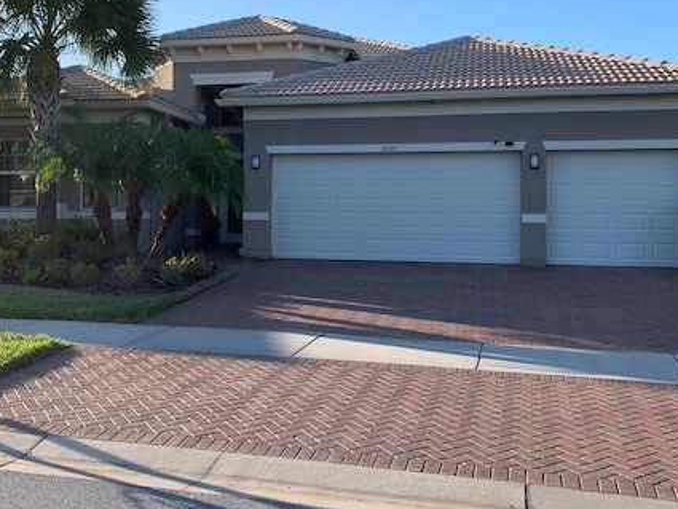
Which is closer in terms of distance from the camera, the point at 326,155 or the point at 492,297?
the point at 492,297

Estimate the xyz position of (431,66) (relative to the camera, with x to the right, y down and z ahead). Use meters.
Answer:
(2.21, -4.50, 17.86)

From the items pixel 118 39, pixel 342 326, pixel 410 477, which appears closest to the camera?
pixel 410 477

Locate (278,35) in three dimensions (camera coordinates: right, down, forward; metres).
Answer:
(-1.65, -5.98, 20.14)

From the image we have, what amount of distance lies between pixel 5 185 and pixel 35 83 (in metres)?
5.44

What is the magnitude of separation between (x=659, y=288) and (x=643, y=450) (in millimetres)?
8271

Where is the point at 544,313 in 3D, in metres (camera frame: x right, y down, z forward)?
(2.95, 0.84, 11.10)

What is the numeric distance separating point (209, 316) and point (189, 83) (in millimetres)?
12172

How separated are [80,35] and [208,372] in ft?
32.3

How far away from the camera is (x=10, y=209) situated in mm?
19148

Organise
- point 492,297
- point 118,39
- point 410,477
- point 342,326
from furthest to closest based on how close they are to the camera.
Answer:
point 118,39, point 492,297, point 342,326, point 410,477

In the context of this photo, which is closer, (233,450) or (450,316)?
(233,450)

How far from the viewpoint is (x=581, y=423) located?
623 centimetres

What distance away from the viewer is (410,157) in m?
16.3

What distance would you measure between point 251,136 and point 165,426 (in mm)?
11676

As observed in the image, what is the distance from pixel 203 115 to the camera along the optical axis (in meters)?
20.9

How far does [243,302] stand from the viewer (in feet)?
39.3

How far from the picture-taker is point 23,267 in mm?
13362

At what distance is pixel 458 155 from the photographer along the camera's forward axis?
16.2 meters

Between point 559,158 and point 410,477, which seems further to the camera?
point 559,158

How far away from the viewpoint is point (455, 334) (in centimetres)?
968

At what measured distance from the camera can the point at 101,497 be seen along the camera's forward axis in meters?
4.84

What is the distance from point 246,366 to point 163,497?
10.2 ft
